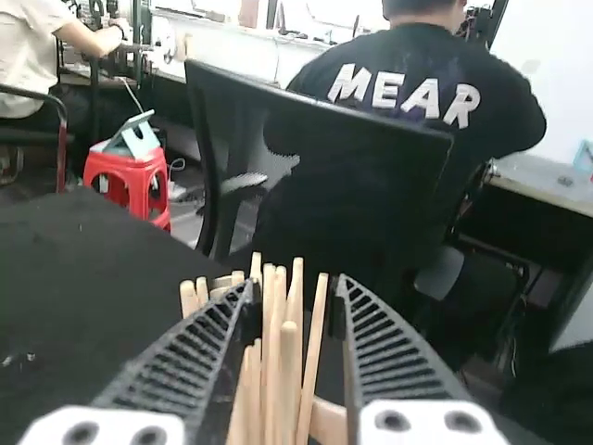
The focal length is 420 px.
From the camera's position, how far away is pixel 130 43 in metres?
1.83

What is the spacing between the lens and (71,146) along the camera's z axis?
1690 mm

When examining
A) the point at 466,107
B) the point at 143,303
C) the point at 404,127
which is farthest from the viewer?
the point at 466,107

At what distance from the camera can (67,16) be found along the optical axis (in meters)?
1.42

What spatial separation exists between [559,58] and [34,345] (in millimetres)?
1908

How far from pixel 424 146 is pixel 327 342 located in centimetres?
28.7

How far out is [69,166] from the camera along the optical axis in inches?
67.47

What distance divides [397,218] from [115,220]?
1.350 ft

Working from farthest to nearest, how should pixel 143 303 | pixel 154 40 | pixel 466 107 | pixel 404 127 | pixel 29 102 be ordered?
pixel 154 40
pixel 29 102
pixel 466 107
pixel 404 127
pixel 143 303

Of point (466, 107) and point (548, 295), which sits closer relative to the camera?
point (466, 107)

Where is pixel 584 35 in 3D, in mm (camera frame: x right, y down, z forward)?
(1093, -675, 1560)

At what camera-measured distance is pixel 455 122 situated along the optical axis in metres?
0.69

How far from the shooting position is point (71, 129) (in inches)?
65.36

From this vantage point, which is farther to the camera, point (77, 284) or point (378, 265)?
point (378, 265)

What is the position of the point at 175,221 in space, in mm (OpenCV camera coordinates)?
(-517, 20, 1884)

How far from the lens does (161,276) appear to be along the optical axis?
1.644 feet

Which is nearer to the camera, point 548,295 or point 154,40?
point 548,295

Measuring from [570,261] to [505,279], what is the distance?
1.709ft

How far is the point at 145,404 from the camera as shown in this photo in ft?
0.27

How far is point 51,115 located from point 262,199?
121.5 centimetres

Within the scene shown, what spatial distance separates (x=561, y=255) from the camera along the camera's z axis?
145.6 cm

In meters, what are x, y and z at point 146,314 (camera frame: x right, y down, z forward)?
(-0.151, 0.103, 0.442)

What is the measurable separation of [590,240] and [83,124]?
190.4 cm
